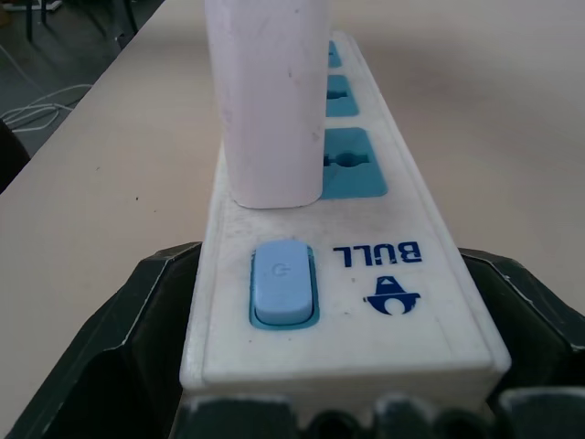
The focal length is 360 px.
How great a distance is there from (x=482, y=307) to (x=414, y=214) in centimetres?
2.6

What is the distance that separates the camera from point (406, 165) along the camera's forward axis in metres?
0.10

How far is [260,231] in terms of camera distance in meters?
0.08

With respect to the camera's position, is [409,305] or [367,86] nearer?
[409,305]

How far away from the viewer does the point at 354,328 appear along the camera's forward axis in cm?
6.4

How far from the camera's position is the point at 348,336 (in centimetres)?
6.3

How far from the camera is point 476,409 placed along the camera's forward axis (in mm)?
69

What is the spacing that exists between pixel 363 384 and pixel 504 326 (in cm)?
3.0

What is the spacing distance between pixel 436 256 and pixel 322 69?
1.73 inches

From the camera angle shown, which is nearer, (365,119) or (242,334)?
(242,334)

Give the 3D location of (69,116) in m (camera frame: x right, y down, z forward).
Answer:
(-0.134, -0.063, 0.220)

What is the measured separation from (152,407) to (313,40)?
0.07 m

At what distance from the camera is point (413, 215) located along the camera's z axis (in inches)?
3.26

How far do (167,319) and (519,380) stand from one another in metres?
0.07

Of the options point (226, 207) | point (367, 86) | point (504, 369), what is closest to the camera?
point (504, 369)

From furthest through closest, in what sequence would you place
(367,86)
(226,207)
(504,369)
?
1. (367,86)
2. (226,207)
3. (504,369)

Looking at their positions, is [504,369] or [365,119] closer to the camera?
[504,369]

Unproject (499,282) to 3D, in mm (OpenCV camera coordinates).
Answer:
(42, 12, 71)

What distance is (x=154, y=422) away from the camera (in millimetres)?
64

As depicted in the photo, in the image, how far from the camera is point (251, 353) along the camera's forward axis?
61 millimetres

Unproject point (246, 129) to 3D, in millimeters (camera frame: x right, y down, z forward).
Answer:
(-8, -18, 73)

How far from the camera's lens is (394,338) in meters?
0.06

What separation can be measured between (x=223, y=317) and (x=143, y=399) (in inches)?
0.75
